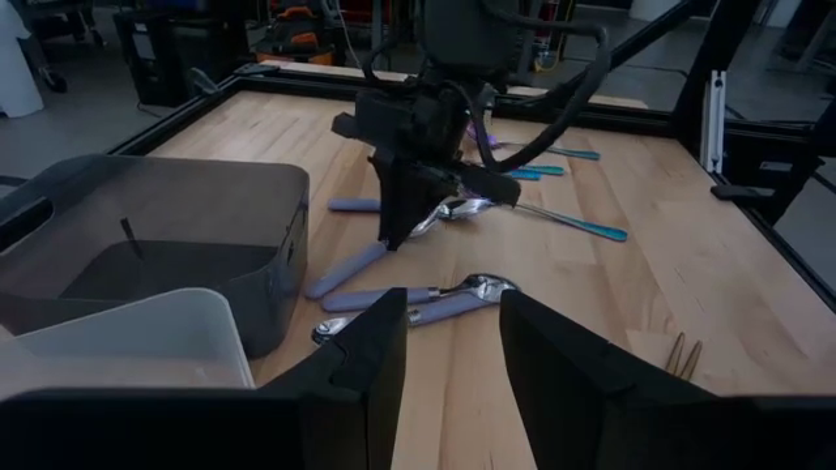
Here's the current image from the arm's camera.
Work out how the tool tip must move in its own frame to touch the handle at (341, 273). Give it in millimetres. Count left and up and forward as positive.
79, -96, 234

